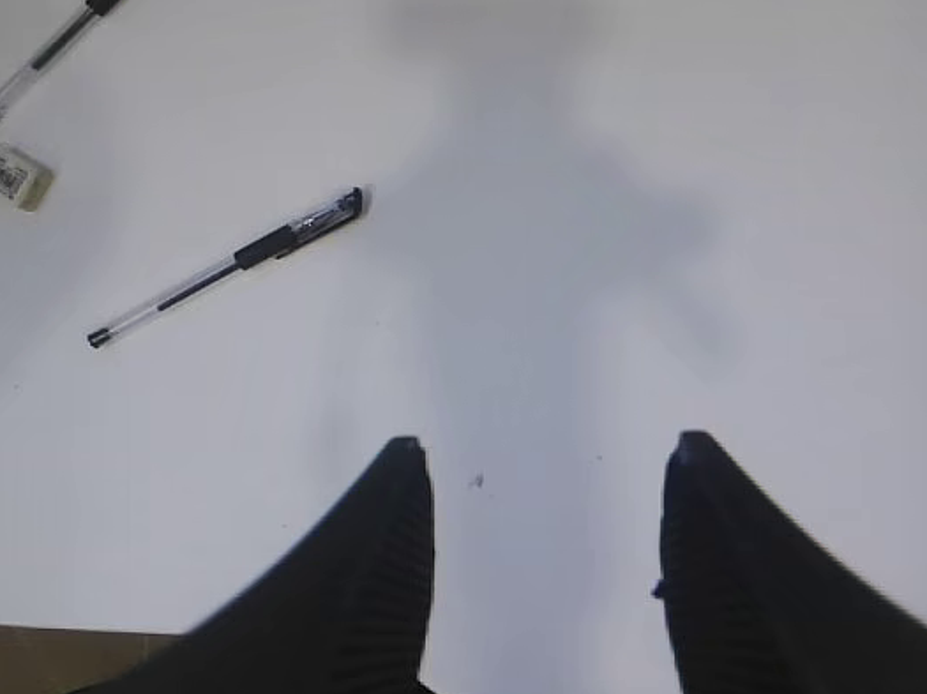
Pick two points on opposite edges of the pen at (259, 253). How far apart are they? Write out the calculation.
True size ≈ 15.3 cm
Edge pixels: (90, 343), (365, 198)
Size in pixels = √((365 - 90)² + (343 - 198)²) = 311 px
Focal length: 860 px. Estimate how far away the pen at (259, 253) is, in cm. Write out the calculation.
Distance from the camera = focal length × true size / size in pixels = 860 × 15.3 / 311 = 42.3 cm
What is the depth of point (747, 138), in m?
0.402
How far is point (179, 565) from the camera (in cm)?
41.1
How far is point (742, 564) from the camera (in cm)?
8.4
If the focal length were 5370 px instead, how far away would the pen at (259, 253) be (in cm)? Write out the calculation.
Distance from the camera = focal length × true size / size in pixels = 5370 × 15.3 / 311 = 264.2 cm
